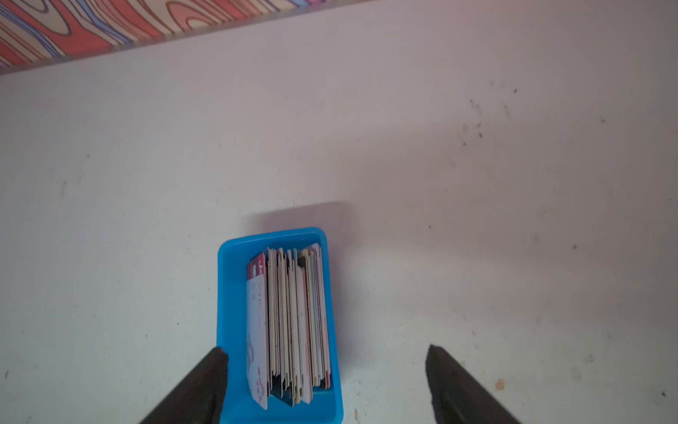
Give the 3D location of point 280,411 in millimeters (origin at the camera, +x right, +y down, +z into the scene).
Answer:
(-43, 135, 181)

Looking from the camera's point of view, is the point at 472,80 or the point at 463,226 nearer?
the point at 463,226

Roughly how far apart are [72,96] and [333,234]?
45.2 cm

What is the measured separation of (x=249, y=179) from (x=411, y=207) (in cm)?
17.1

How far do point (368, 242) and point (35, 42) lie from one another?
2.026 ft

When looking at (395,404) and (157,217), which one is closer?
(395,404)

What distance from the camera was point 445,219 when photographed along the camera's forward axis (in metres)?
0.23

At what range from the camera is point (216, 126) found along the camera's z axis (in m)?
0.30

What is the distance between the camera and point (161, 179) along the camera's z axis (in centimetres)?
29.4

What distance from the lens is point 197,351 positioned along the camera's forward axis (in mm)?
232

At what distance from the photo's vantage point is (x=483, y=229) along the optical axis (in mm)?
228

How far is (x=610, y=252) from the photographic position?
0.21 m

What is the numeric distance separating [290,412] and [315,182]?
0.600ft

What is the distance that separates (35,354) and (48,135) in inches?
11.12

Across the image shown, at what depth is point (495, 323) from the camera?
0.21m

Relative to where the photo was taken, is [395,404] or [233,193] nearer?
[395,404]

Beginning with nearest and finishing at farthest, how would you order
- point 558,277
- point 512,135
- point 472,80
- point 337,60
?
point 558,277 < point 512,135 < point 472,80 < point 337,60

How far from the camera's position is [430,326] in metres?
0.21

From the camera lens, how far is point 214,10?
14.23 inches

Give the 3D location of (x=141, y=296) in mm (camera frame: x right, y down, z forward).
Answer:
(-208, 83, 256)

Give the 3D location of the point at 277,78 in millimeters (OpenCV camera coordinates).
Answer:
(-76, -152, 310)

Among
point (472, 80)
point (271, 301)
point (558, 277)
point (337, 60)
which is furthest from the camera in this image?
point (337, 60)

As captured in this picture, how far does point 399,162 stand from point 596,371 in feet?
0.67
